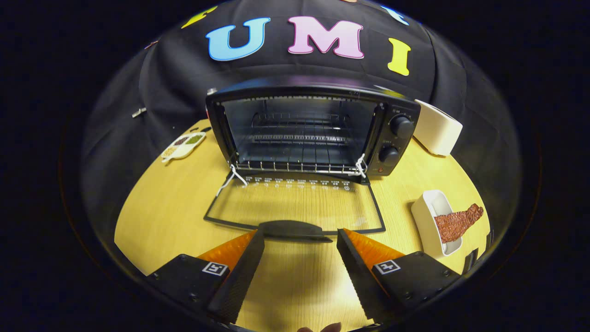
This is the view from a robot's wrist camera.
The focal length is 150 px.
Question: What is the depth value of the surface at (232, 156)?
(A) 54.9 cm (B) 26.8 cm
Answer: (B) 26.8 cm

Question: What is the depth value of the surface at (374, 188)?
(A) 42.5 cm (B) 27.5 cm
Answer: (B) 27.5 cm

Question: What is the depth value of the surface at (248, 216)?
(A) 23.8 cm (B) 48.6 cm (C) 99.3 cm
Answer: (A) 23.8 cm

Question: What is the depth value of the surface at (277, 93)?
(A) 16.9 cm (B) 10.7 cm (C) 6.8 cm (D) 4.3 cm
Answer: (A) 16.9 cm

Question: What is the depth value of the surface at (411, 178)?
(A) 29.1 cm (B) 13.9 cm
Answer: (A) 29.1 cm

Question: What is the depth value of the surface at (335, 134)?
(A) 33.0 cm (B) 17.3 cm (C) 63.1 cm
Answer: (A) 33.0 cm

